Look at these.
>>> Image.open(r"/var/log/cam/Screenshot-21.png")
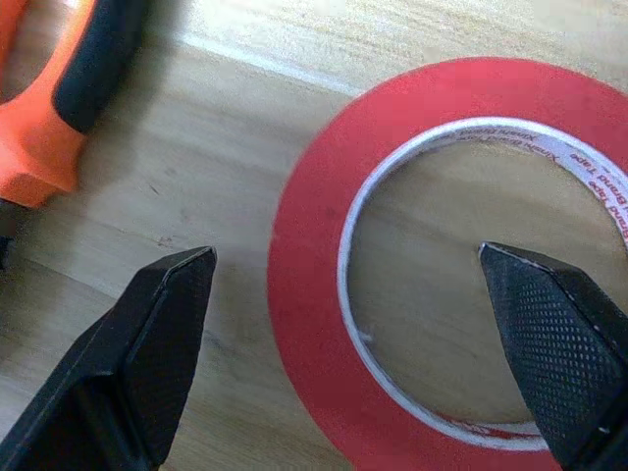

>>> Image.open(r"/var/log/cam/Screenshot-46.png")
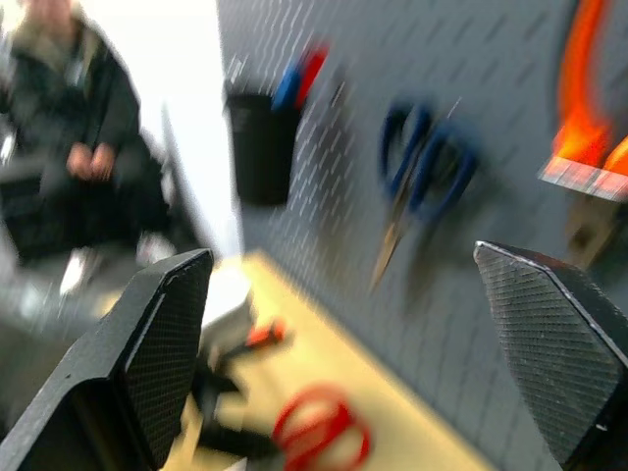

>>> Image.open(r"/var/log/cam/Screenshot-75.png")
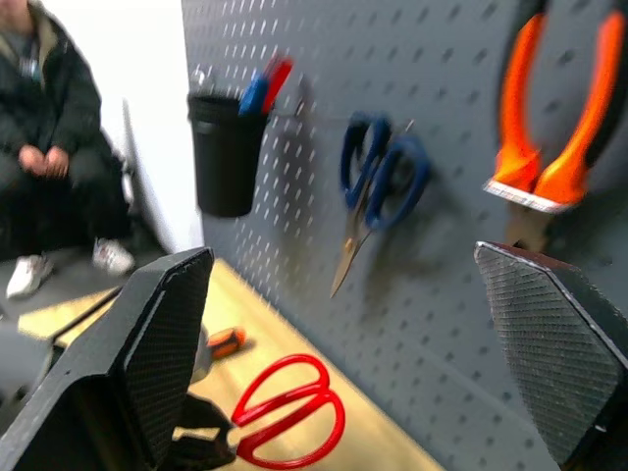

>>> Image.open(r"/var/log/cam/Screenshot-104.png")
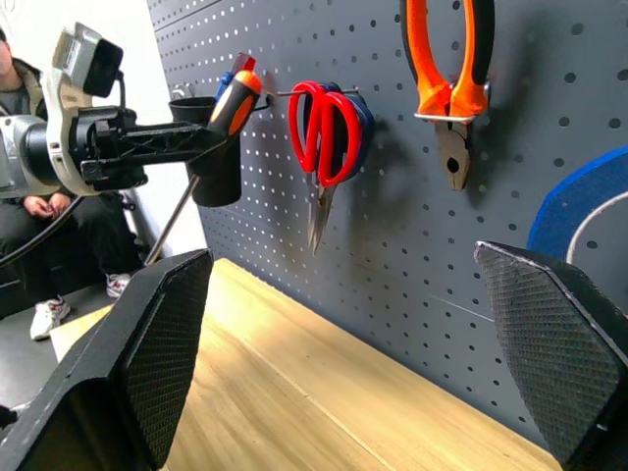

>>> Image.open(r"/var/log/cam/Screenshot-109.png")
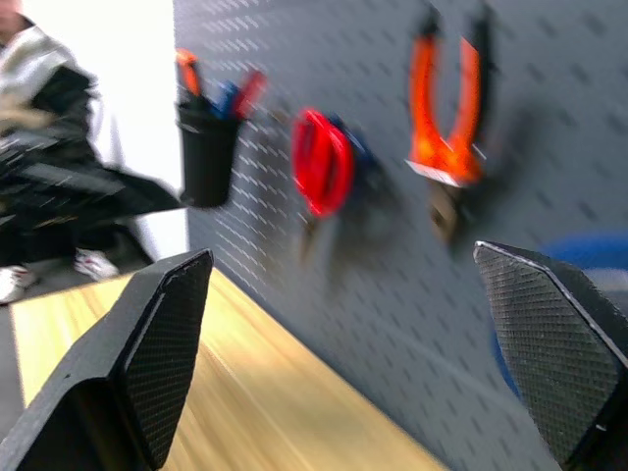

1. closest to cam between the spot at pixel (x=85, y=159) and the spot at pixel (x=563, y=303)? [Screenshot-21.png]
spot at pixel (x=563, y=303)
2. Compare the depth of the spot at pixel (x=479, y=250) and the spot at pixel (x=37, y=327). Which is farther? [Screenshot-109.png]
spot at pixel (x=37, y=327)
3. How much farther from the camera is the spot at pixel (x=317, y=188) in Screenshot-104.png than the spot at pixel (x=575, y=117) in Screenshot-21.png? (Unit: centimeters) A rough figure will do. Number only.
27
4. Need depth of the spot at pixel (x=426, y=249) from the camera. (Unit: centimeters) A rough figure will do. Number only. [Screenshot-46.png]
35
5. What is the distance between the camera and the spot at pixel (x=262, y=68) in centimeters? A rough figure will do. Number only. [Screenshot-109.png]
47
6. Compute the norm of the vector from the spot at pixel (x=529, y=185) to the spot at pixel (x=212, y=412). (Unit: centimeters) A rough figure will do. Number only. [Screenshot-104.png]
37
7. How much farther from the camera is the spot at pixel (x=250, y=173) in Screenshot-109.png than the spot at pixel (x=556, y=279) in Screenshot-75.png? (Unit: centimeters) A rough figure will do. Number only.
47
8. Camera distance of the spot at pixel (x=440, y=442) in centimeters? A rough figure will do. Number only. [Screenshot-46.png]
36
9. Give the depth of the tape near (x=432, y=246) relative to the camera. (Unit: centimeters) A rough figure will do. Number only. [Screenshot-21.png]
11
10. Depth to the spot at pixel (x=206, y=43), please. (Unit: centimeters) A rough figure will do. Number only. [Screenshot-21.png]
12
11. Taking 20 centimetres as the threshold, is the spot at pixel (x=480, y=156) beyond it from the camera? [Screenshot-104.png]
yes
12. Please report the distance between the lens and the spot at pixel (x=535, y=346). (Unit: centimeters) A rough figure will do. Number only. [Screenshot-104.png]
8
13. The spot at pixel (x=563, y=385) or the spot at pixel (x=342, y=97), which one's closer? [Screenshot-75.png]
spot at pixel (x=563, y=385)
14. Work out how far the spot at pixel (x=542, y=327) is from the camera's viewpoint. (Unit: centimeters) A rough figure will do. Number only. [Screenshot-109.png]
8
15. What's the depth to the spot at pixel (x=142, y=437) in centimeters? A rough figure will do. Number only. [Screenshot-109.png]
6
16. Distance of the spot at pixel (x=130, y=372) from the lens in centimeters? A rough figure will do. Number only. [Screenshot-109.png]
6
